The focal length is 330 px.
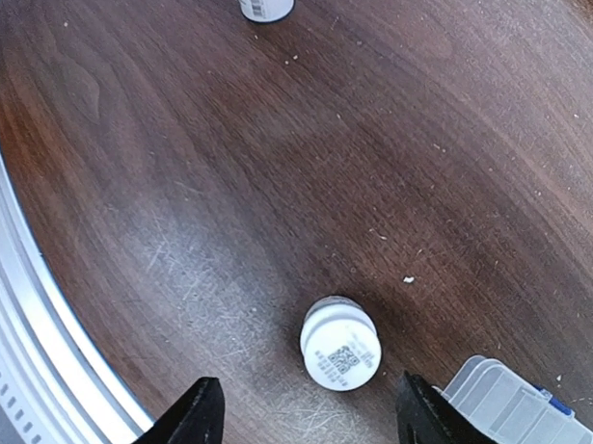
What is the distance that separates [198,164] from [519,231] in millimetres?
175

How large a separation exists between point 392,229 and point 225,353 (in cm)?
10.3

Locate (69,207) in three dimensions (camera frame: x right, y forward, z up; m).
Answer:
(-0.138, 0.166, 0.008)

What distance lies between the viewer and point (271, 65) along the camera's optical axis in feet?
0.550

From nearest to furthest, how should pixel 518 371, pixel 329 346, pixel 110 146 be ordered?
1. pixel 329 346
2. pixel 518 371
3. pixel 110 146

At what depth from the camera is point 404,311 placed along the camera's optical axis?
0.486ft

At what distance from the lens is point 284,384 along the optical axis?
5.81 inches

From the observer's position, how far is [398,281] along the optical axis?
15.0 centimetres

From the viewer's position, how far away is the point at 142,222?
0.162 meters

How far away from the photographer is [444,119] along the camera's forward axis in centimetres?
15.8

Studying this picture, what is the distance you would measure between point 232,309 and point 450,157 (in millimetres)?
135

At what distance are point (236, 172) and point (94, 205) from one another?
0.289ft

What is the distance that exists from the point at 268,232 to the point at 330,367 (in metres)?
0.075

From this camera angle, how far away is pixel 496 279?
0.480 ft

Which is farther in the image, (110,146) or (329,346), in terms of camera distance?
(110,146)

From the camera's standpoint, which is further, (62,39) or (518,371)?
(62,39)

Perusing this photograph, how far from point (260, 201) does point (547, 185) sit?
0.533 feet

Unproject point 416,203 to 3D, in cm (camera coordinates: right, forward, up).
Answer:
(5.9, 15.4, 0.9)

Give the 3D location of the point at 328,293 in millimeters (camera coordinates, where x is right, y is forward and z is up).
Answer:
(15, 152, -34)

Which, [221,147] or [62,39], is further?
[62,39]

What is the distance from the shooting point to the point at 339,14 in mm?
169

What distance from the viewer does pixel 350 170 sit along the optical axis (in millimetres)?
158

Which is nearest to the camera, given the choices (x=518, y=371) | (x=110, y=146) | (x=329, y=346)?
(x=329, y=346)
